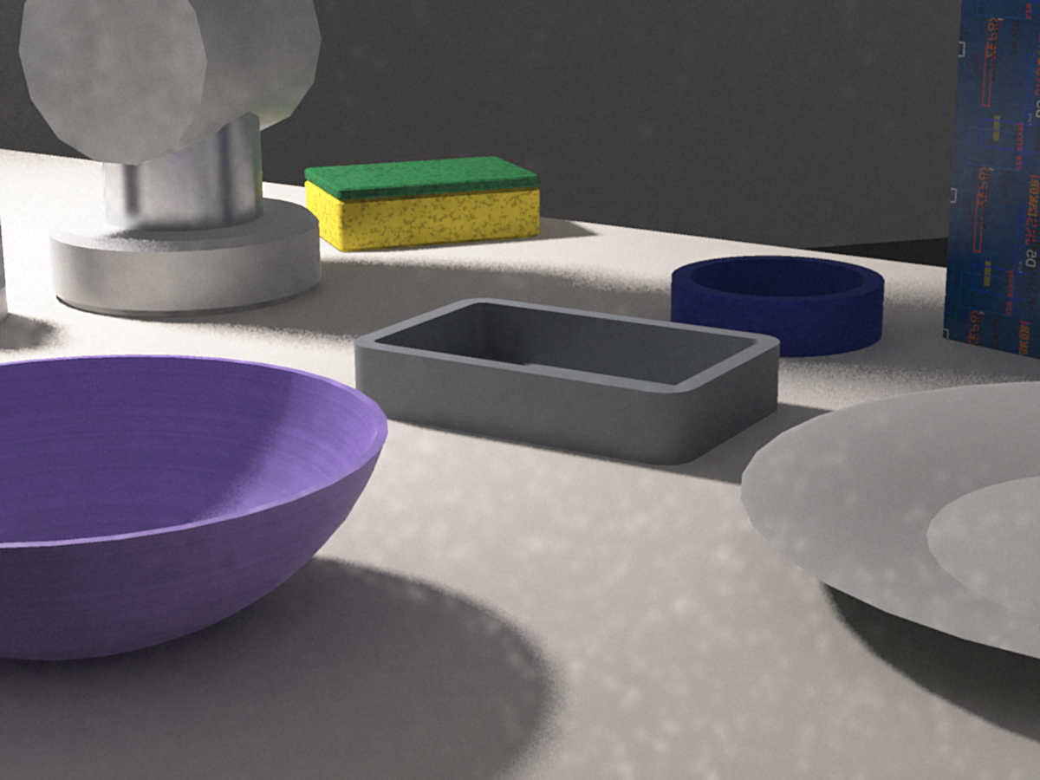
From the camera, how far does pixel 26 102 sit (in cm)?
349.8

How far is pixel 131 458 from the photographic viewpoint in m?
0.60

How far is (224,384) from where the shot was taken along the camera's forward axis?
60.0cm

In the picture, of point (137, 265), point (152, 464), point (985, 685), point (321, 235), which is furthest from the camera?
point (321, 235)

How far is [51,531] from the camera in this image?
0.58 meters

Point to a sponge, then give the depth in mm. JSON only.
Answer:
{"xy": [423, 203], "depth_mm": 1010}

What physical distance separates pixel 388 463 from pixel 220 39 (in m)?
0.27

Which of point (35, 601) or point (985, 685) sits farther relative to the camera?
point (985, 685)

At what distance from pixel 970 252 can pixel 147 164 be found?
0.37 meters

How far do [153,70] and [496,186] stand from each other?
0.24 meters

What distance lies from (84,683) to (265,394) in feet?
0.43

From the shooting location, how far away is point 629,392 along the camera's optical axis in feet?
2.15

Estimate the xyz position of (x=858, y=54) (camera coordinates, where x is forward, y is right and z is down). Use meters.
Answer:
(3.985, 0.707, -0.702)

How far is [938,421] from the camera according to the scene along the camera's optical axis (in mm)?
653

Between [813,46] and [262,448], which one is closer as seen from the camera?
[262,448]

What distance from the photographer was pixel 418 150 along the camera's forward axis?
374.8 centimetres

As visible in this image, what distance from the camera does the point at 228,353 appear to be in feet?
2.64

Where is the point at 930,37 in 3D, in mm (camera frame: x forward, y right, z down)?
(4026, 866, -744)
